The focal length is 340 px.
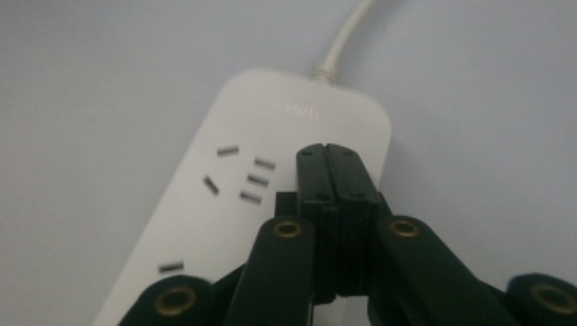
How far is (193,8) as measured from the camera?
19.9cm

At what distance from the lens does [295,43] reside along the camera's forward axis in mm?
185

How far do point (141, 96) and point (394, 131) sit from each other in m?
0.127

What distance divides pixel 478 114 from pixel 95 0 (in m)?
0.226

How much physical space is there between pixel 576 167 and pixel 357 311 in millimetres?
118

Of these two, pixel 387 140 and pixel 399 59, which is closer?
pixel 387 140

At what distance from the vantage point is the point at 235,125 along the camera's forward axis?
5.10 inches

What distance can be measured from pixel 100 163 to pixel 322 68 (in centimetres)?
11.1

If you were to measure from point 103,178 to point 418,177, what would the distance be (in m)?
0.141

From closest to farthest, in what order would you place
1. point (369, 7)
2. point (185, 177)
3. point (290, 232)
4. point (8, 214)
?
point (290, 232)
point (185, 177)
point (8, 214)
point (369, 7)

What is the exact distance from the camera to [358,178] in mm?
83

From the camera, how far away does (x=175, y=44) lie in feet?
0.614

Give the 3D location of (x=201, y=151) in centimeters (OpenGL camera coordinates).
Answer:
(-3.2, 0.4, -12.5)

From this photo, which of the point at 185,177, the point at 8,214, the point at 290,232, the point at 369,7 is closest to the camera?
the point at 290,232

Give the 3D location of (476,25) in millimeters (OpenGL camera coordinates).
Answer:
(105, 77, -188)

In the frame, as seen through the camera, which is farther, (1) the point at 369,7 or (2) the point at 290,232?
(1) the point at 369,7

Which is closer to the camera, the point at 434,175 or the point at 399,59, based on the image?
the point at 434,175

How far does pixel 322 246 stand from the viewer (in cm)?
7.6

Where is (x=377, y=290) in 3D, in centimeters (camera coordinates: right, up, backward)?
(1.8, -2.6, -7.1)

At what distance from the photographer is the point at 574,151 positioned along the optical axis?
0.507ft

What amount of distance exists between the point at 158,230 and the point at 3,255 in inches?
3.18

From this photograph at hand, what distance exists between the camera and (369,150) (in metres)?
0.123

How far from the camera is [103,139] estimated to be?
16.3 centimetres
